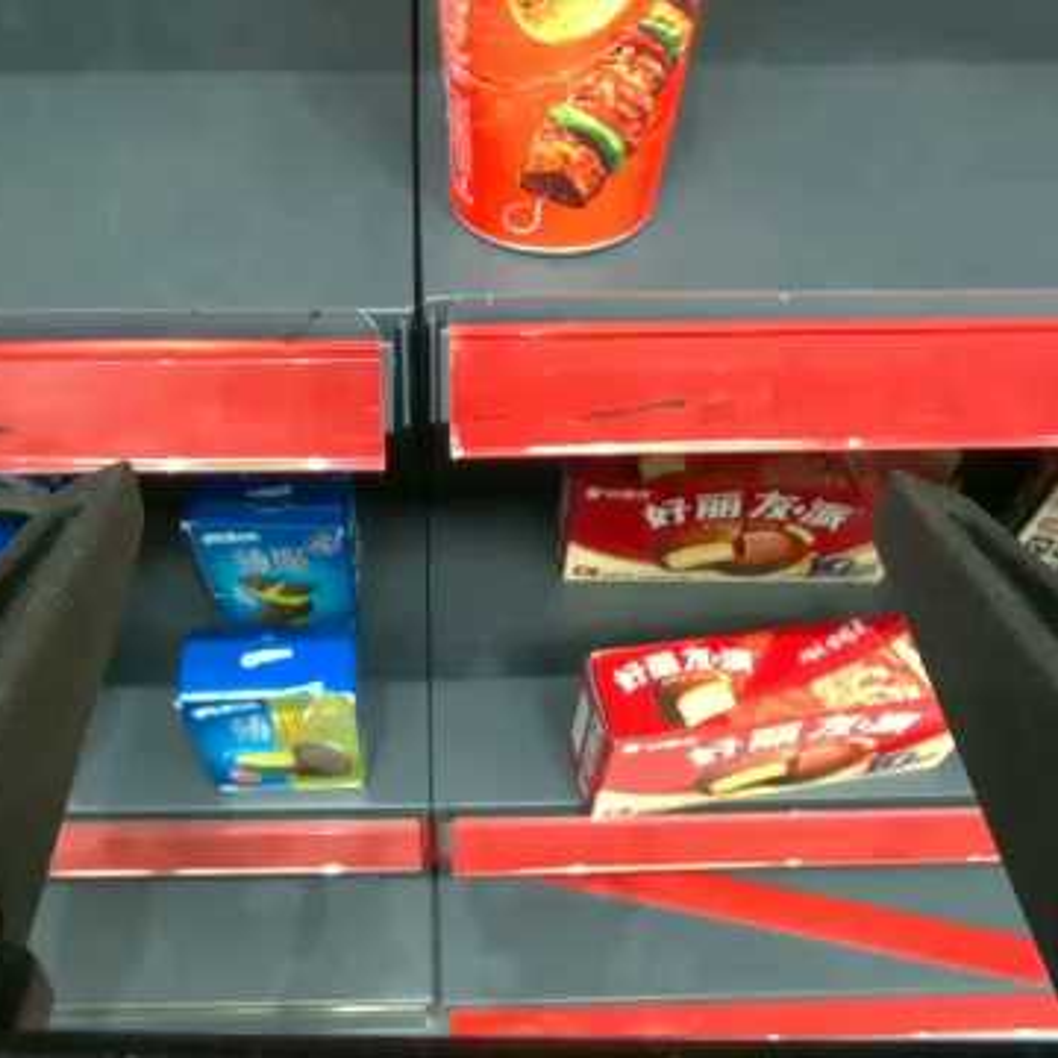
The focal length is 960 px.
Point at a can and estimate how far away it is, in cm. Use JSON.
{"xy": [562, 69], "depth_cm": 25.9}
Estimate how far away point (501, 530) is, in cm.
72.8
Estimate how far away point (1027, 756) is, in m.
0.09
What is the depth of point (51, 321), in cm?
28.9
